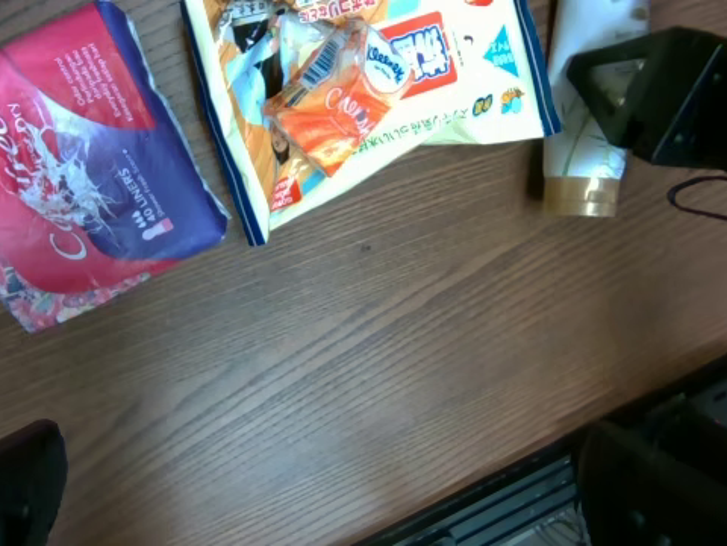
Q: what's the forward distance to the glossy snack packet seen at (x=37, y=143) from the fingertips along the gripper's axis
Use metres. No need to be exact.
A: About 0.17 m.
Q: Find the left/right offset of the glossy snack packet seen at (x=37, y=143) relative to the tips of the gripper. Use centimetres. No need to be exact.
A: Left: 13 cm.
